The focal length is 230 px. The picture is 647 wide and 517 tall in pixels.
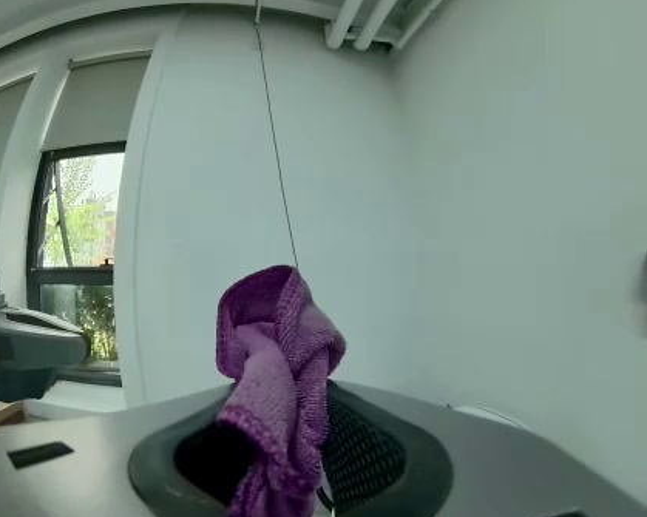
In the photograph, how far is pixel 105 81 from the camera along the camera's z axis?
87.4 cm

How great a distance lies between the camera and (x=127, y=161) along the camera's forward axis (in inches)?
31.35

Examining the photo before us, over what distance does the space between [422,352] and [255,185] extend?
1.248 meters

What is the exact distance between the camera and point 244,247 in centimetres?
96.5

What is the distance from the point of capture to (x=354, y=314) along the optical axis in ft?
3.666

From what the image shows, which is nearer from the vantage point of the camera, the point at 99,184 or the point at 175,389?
the point at 175,389

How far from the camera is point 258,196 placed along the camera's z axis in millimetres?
1002

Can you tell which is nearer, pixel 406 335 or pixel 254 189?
pixel 254 189

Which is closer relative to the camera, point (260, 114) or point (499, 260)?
point (499, 260)

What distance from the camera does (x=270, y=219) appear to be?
101.3 centimetres

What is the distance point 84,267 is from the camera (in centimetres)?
88.8

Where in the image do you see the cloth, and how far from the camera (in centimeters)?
(277, 386), 7.7 centimeters

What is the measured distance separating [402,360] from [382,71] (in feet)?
5.956

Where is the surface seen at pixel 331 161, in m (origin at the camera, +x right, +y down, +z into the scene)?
(0.046, -0.493, 1.143)

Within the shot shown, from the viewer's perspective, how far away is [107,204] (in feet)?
3.209

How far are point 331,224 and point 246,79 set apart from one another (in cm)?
90.8

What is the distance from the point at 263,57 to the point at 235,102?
15.19 inches

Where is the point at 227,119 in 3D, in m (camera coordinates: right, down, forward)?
(-0.447, -0.682, 0.978)
